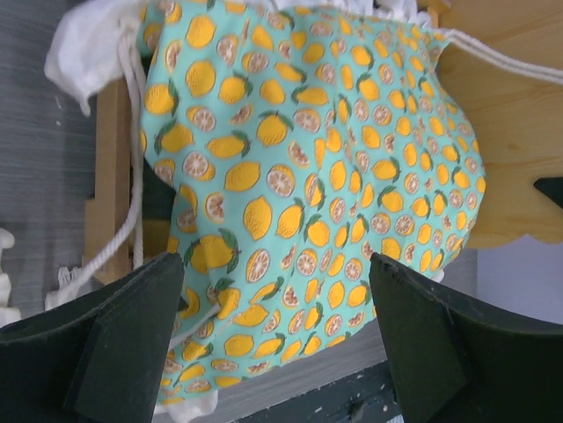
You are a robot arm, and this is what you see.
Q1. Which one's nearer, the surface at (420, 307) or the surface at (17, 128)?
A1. The surface at (420, 307) is closest.

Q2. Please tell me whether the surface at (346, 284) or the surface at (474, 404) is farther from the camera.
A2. It would be the surface at (346, 284).

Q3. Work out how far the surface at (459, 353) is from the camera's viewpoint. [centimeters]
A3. The depth is 7.4 centimeters.

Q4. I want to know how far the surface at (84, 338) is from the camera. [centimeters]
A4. 7.2 centimeters from the camera.

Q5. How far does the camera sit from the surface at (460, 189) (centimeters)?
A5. Looks like 36.8 centimeters.

